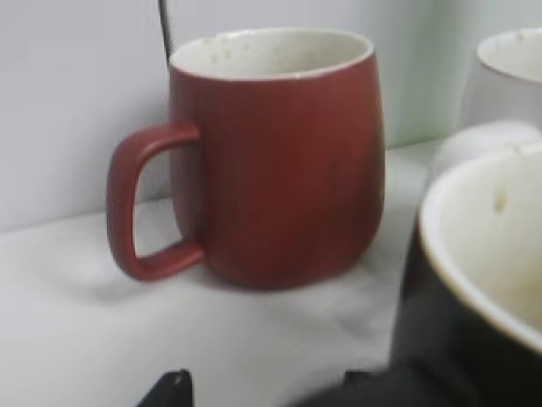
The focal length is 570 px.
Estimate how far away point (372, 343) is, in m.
0.196
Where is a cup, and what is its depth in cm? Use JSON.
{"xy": [501, 386], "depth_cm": 7.4}
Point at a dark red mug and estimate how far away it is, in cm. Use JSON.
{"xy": [277, 173], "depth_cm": 19.8}
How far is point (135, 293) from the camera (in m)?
0.231
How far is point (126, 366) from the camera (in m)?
0.193
